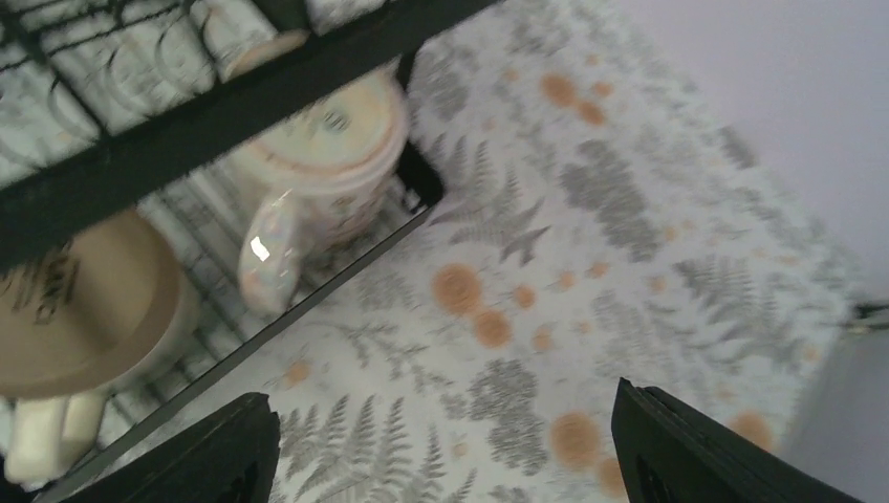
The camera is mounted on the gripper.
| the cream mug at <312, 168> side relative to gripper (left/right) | Left. |
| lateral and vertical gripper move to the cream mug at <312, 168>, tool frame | 6.4cm left, 2.2cm up. |
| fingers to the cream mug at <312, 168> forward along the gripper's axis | 12.1cm. |
